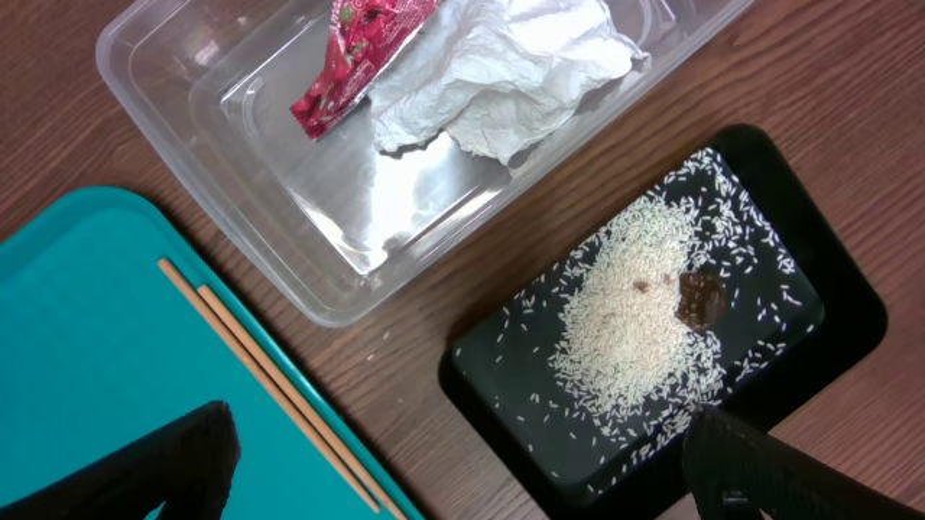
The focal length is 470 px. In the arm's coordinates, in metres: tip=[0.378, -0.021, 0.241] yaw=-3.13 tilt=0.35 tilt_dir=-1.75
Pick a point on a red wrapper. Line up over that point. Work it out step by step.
Red wrapper: pixel (373, 23)
Going straight down, the gripper lands at: (436, 276)
Gap right in the image ≈ -0.039 m
Gap up in the image ≈ 0.160 m
Image right, in the arm's axes = (cos(yaw), sin(yaw)) = (cos(-3.13), sin(-3.13)) = (-1.000, -0.012)
Image up, in the arm's axes = (-sin(yaw), cos(yaw)) = (0.012, -1.000)
Move = gap right × image right + gap up × image up = -0.039 × (-1.000, -0.012) + 0.160 × (0.012, -1.000) = (0.041, -0.160) m
Target = tip + move = (0.378, -0.021) + (0.041, -0.160) = (0.419, -0.181) m
Length of the move = √(0.041² + (-0.160)²) = 0.165 m
Lined up already (within 0.02 m)? 0.165 ≥ 0.02, so no
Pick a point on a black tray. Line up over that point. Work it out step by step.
Black tray: pixel (824, 353)
Going straight down, the gripper lands at: (436, 276)
Gap right in the image ≈ 0.287 m
Gap up in the image ≈ -0.055 m
Image right, in the arm's axes = (cos(yaw), sin(yaw)) = (cos(-3.13), sin(-3.13)) = (-1.000, -0.012)
Image up, in the arm's axes = (-sin(yaw), cos(yaw)) = (0.012, -1.000)
Move = gap right × image right + gap up × image up = 0.287 × (-1.000, -0.012) + (-0.055) × (0.012, -1.000) = (-0.288, 0.052) m
Target = tip + move = (0.378, -0.021) + (-0.288, 0.052) = (0.090, 0.031) m
Length of the move = √((-0.288)² + 0.052²) = 0.293 m
Lined up already (within 0.02 m)? 0.293 ≥ 0.02, so no
